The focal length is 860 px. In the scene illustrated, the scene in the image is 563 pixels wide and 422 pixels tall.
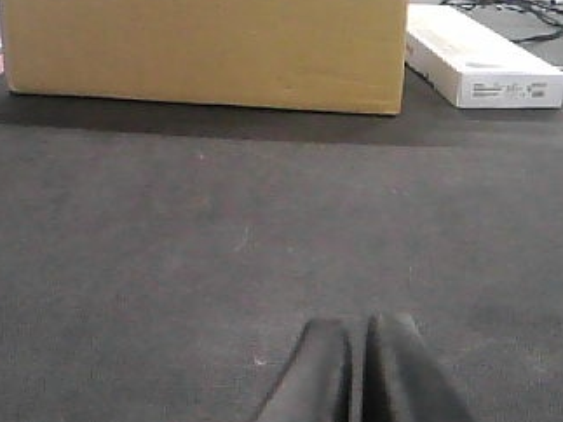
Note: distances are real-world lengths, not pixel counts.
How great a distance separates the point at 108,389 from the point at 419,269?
0.779ft

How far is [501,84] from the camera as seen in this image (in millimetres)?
1034

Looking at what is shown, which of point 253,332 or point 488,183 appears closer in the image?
point 253,332

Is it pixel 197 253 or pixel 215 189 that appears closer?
pixel 197 253

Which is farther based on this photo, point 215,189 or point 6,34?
point 6,34

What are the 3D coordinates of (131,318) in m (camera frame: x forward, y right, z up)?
(0.533, -0.088, -0.064)

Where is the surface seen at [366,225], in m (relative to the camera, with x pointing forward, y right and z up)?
(0.677, 0.068, -0.012)

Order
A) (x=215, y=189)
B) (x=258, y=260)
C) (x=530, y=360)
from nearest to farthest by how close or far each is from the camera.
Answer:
(x=530, y=360), (x=258, y=260), (x=215, y=189)

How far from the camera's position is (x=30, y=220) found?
67.6 centimetres

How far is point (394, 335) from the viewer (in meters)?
0.109

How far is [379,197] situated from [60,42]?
45.0cm

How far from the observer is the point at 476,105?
1.034m

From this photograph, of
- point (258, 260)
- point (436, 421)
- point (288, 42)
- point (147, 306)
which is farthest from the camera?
point (288, 42)

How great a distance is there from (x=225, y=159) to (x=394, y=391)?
0.738m

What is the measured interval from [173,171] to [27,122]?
0.222 metres

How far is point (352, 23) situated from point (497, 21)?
34.54 inches

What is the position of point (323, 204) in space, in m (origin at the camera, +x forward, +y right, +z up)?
(0.722, 0.036, 0.005)

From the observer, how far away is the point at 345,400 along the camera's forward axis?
9.4 centimetres

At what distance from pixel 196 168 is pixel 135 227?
14.9cm

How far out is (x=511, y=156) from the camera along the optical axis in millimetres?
866

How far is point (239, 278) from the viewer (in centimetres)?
58.8

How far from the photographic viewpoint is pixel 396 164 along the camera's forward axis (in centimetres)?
82.5

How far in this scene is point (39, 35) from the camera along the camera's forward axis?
0.986 m
